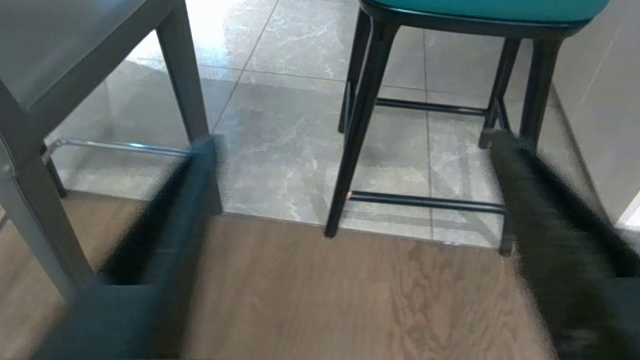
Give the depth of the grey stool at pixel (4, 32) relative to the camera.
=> 20.6 inches
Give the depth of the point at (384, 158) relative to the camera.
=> 47.1 inches
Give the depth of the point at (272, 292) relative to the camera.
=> 36.4 inches
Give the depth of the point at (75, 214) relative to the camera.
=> 41.2 inches
